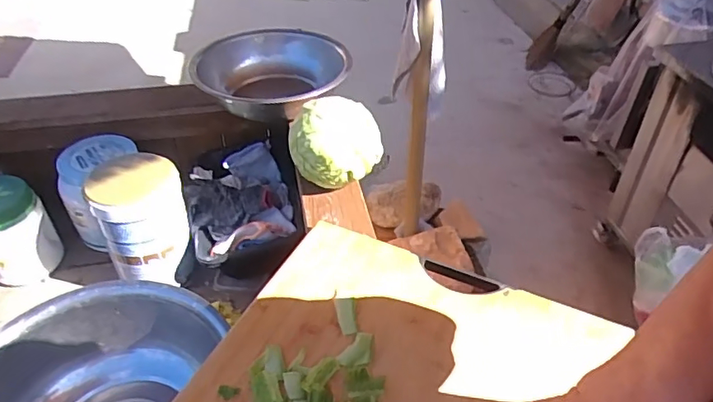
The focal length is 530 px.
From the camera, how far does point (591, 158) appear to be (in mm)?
1995

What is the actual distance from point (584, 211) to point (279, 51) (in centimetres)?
137.9

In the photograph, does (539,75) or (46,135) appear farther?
(539,75)

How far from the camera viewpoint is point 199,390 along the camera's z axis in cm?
47.3

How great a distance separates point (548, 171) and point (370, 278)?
1611mm

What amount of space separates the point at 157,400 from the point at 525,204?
1478 millimetres

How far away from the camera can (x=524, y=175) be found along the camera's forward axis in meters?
2.011

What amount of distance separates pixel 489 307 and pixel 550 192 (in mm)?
1499

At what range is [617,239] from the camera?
1.685 metres

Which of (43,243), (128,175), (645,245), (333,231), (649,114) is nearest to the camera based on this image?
(333,231)

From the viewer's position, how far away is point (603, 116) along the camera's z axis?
179.7 centimetres

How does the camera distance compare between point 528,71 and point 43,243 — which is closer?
point 43,243

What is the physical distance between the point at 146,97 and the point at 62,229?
25.6cm

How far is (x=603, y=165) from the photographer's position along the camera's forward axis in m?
1.967

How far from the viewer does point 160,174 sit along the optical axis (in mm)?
752

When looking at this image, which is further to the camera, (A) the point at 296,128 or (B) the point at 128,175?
(B) the point at 128,175

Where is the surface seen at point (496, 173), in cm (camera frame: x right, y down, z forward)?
(52.7, -10.3, 200.3)

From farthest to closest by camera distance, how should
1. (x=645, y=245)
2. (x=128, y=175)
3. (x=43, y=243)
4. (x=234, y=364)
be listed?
(x=645, y=245), (x=43, y=243), (x=128, y=175), (x=234, y=364)

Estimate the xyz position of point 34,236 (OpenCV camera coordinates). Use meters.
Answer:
(-0.490, 0.054, 0.811)

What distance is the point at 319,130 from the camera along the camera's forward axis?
2.142 feet

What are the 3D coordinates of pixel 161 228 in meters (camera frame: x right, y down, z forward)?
(-0.272, 0.038, 0.745)

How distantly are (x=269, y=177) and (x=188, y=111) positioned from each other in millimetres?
180

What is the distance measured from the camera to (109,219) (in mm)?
709
